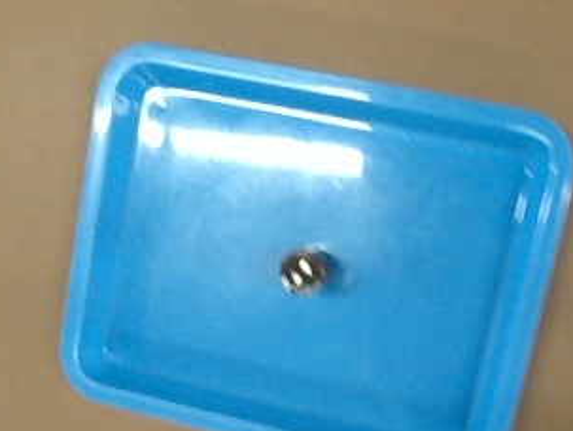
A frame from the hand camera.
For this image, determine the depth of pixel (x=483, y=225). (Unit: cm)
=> Relative to the camera, pixel (x=483, y=225) sits at a depth of 51.2 centimetres.
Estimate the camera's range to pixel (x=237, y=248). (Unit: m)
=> Pixel (x=237, y=248) appears at a camera distance of 0.548 metres.
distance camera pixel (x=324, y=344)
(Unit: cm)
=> The camera sees pixel (x=324, y=344) at a depth of 53.6 centimetres.
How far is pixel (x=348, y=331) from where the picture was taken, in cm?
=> The z-distance from the camera to pixel (x=348, y=331) is 53.2 centimetres.
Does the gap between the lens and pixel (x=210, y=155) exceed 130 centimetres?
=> No
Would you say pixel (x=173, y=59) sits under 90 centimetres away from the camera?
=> Yes
